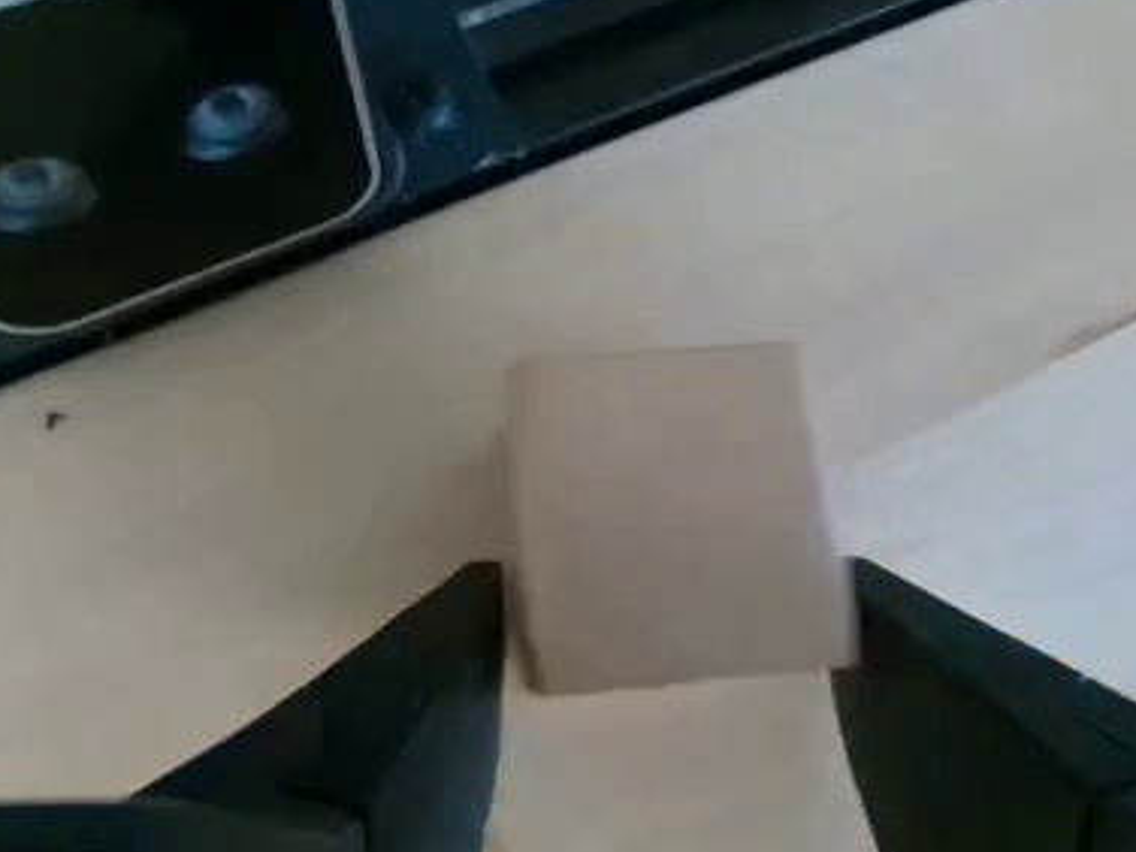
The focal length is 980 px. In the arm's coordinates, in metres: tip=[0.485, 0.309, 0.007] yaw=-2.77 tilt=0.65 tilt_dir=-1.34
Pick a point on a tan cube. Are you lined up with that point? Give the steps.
Tan cube: at (675, 518)
Spot straight below the gripper: (679, 595)
Offset right in the image ≈ -0.005 m
Offset up in the image ≈ 0.004 m
Image right, in the arm's axes = (cos(yaw), sin(yaw)) = (cos(-2.77), sin(-2.77)) = (-0.932, -0.363)
Image up, in the arm's axes = (-sin(yaw), cos(yaw)) = (0.363, -0.932)
Move = offset right × image right + offset up × image up = -0.005 × (-0.932, -0.363) + 0.004 × (0.363, -0.932) = (0.006, -0.002) m
Target = tip + move = (0.485, 0.309) + (0.006, -0.002) = (0.491, 0.307) m
Distance to move = √(0.006² + (-0.002)²) = 0.006 m
Lined up (within 0.02 m)? 0.006 < 0.02, so yes
